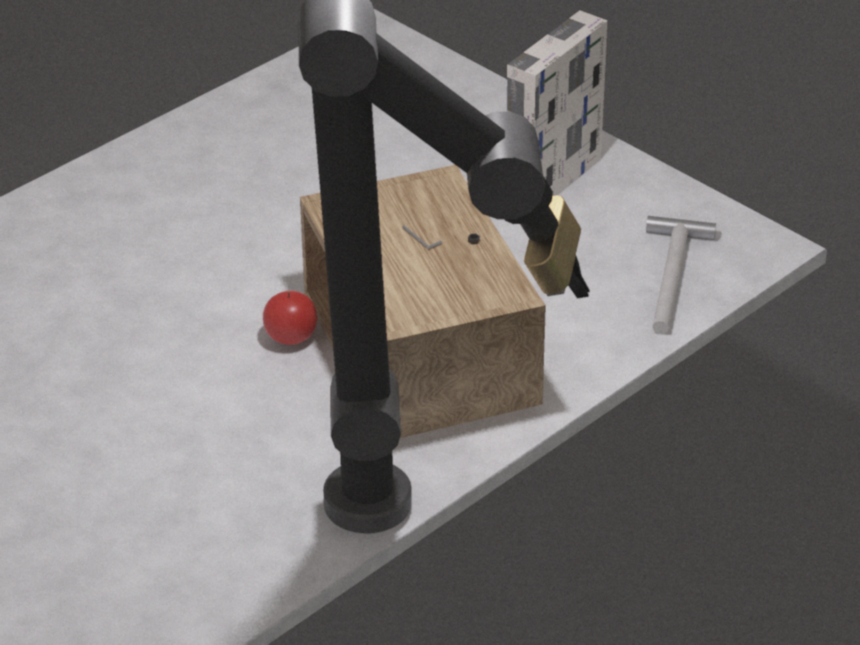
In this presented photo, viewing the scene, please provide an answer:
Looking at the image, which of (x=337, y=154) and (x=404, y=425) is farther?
(x=404, y=425)

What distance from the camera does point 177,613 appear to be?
313.5 cm

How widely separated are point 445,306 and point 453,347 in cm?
6.1

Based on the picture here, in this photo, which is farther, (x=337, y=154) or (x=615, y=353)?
(x=615, y=353)

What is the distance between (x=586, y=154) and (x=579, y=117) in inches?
3.63

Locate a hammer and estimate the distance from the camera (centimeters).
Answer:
[673, 259], 369.8 centimeters

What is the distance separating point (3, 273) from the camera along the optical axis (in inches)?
146.56

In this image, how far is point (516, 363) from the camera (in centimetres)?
339.9

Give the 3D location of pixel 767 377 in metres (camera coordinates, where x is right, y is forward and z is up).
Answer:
(0.680, 4.753, -0.111)

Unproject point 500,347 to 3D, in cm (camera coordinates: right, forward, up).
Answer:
(10.0, 336.9, -3.5)

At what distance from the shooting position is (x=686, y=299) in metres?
3.660

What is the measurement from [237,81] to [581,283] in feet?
4.196

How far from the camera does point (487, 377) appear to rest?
3.396 meters

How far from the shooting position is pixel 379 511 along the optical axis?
10.616ft

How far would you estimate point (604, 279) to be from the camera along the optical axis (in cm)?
370.2

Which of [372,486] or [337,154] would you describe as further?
[372,486]

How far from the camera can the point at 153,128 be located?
4.041m

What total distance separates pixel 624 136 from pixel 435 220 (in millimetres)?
1991
